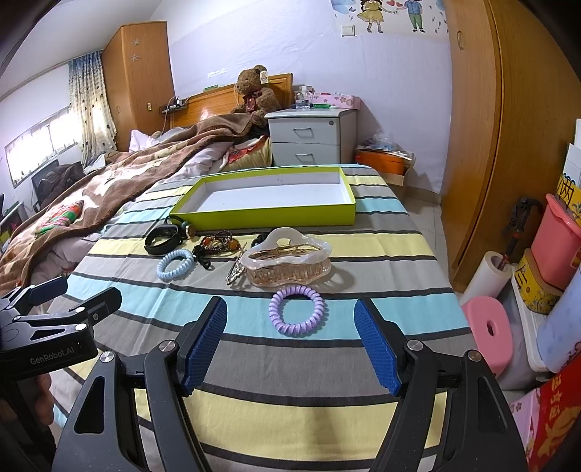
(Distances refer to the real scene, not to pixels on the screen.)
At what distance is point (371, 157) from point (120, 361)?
4.371ft

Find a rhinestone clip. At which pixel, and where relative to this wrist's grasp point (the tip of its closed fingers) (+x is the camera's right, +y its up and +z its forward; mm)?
[236, 271], offset (-61, 6, 119)

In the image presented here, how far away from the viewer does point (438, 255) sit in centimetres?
90.6

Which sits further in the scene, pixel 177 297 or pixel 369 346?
pixel 177 297

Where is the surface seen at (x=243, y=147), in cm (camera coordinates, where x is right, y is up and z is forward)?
(-24.6, 51.8, 110.4)

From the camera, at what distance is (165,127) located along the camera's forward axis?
6.065 ft

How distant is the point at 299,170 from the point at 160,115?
225.6 centimetres

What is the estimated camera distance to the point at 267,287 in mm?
227

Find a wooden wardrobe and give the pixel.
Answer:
[508,127]

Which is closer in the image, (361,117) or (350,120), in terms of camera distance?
(350,120)

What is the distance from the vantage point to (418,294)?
195 millimetres

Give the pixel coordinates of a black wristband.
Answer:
(163, 240)

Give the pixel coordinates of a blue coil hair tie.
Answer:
(175, 265)

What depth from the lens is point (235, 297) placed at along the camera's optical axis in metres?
0.218

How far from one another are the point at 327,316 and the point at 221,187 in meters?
0.343

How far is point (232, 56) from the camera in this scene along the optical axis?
4.312 ft

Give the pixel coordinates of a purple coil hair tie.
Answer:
[297, 310]

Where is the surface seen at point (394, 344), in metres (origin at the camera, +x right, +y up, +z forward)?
(0.041, -0.039, 0.073)

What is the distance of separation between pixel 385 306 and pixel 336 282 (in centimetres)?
5.6

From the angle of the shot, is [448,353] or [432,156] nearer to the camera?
[448,353]

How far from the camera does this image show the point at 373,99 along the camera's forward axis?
1.122 metres

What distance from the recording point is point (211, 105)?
1596 mm

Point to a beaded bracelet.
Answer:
(218, 243)
